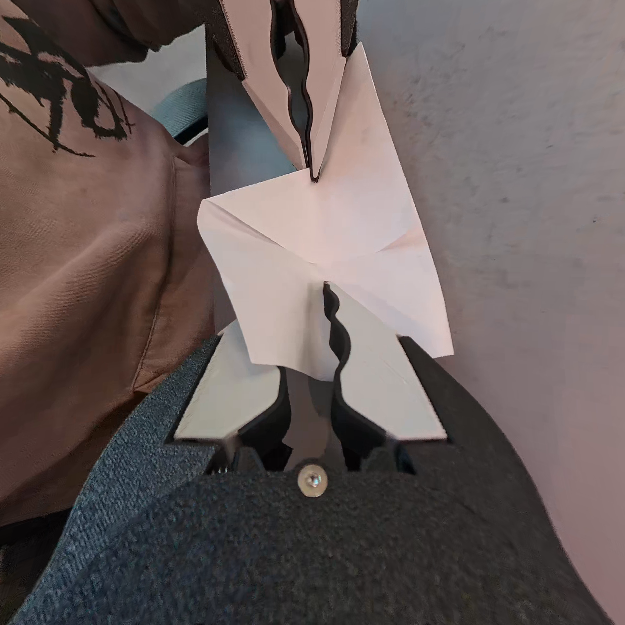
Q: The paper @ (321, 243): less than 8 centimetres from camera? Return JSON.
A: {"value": false}
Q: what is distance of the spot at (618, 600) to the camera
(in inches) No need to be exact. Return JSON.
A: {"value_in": 4}
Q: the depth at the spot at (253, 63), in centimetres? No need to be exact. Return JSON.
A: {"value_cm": 14}
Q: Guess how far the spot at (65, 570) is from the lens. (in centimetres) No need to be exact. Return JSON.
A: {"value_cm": 4}
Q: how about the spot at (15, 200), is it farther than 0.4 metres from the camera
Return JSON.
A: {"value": false}
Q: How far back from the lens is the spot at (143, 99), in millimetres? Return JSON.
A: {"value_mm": 1460}
